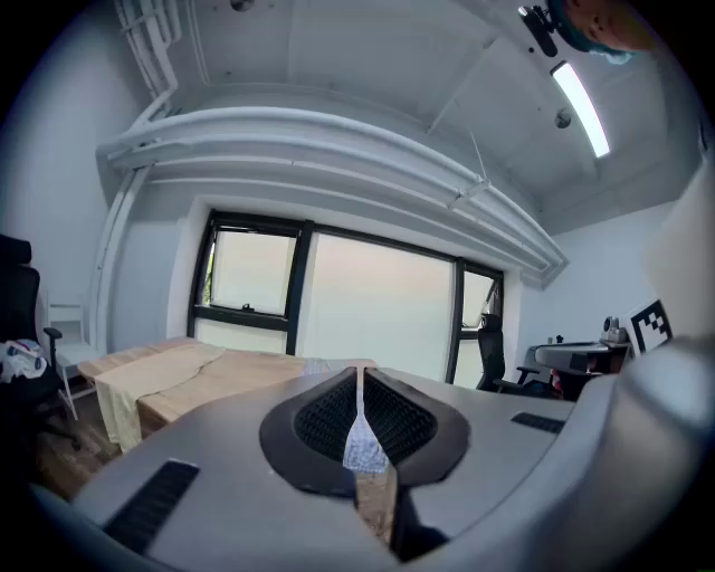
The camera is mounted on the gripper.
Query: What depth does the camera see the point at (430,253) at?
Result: 1.75 metres
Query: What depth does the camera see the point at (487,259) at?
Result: 1.73 metres
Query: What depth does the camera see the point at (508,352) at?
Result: 1.70 metres
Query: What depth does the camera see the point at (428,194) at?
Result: 1.18 metres
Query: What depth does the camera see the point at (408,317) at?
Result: 1.66 metres
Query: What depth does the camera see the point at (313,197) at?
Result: 1.17 metres
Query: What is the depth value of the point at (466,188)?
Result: 1.03 metres
